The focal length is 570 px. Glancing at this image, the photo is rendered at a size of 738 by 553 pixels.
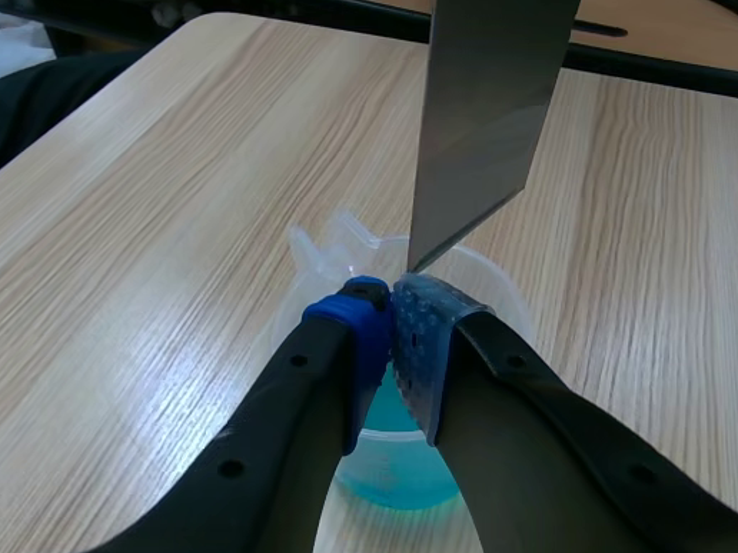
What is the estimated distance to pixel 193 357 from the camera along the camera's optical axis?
0.972 feet

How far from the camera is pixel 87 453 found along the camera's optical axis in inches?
10.21

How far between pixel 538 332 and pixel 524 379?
23.7 centimetres

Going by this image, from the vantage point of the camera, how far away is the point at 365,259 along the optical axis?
0.244 meters

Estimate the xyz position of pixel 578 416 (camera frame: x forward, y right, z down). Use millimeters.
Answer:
(77, 28, 19)

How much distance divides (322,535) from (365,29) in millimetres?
521

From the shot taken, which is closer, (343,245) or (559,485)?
(559,485)

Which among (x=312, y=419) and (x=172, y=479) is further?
(x=172, y=479)

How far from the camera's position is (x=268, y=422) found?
75mm

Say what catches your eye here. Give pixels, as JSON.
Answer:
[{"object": "blue beaker", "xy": [388, 466]}, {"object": "metal sheet", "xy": [499, 82]}]

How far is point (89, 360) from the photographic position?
293 mm

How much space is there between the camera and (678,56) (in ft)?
1.726

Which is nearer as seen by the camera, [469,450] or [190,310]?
[469,450]

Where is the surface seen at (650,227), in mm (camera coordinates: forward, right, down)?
(369, 182, -31)

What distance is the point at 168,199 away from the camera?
38.0 centimetres

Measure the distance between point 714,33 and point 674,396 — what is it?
0.443 m

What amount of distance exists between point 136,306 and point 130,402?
2.48 inches

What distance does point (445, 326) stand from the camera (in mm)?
103
